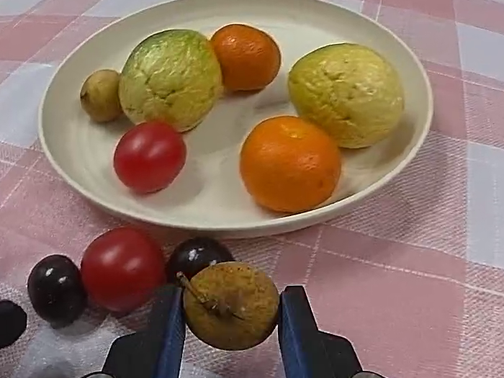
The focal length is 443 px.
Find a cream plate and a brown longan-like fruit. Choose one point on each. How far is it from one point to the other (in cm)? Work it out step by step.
Cream plate: pixel (351, 20), depth ≈ 24.6 cm
Brown longan-like fruit: pixel (231, 305), depth ≈ 10.9 cm
Difference across the image ≈ 15.2 cm
Depth difference = 24.6 - 10.9 = 13.7 cm
Straight-line distance = sqrt(difference across the image^2 + depth difference^2) = sqrt(15.2^2 + 13.7^2) = 20.5 cm
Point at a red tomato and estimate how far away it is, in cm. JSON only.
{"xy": [123, 268], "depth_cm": 14.1}
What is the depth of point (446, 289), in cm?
15.3
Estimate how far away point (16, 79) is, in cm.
27.5
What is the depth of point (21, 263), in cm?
17.5
